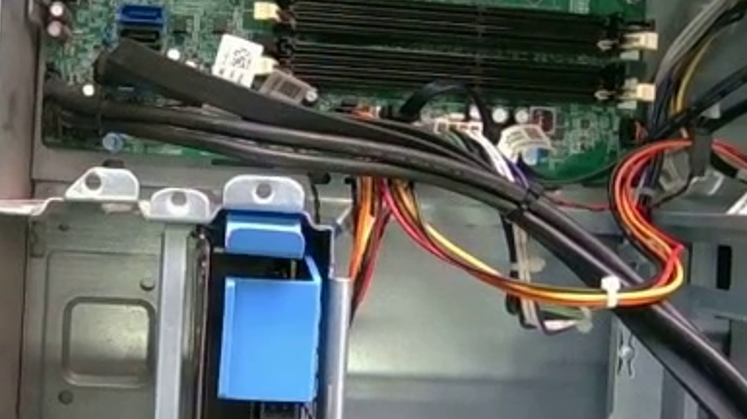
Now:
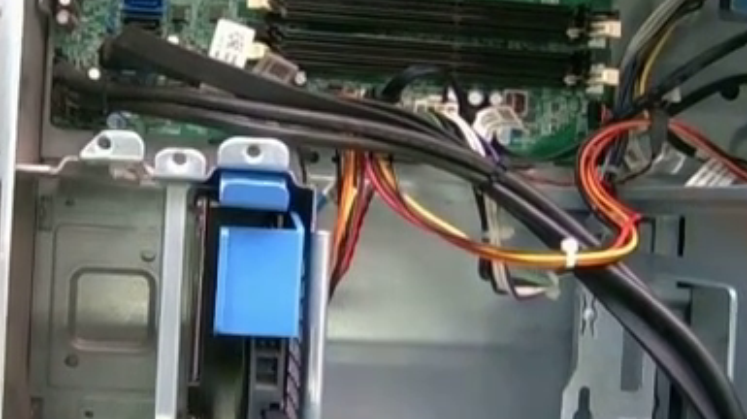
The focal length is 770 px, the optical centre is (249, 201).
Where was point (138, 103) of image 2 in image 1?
[135, 125]
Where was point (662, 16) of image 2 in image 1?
[700, 27]
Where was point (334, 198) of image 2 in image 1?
[350, 228]
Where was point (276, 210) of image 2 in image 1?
[289, 257]
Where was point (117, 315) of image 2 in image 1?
[113, 347]
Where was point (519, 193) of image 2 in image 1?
[550, 222]
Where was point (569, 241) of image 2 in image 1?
[609, 279]
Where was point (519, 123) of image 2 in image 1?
[546, 142]
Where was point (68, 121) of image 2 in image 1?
[61, 140]
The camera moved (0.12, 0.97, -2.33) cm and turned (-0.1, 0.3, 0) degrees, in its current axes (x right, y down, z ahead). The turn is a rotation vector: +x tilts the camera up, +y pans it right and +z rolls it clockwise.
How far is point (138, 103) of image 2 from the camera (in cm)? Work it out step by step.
In image 1: (135, 125)
Lens distortion: small
With the camera's turn undone = (135, 125) rotated by (0.1, -0.3, 0) degrees = (131, 124)
Parallax in y = 124 - 103 = 21 px
Pixels from centre = 124 - 201 = -77 px
Depth = (focal length * move down - pixels from centre * move ahead) / parallax = (770 * 0.97 - (-77) * (-2.33)) / 21 = (746.9 - 179.41) / 21 = 567.49 / 21 = 27.0 cm
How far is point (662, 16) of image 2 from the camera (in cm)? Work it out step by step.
In image 1: (700, 27)
Lens distortion: small
With the camera's turn undone = (700, 27) rotated by (0.1, -0.3, 0) degrees = (695, 26)
Parallax in x = 695 - 662 = 33 px
Pixels from centre = 695 - 249 = 446 px
Depth = (focal length * move right - pixels from centre * move ahead) / parallax = (770 * 0.12 - 446 * (-2.33)) / 33 = (92.4 - (-1039.18)) / 33 = 1131.58 / 33 = 34.3 cm
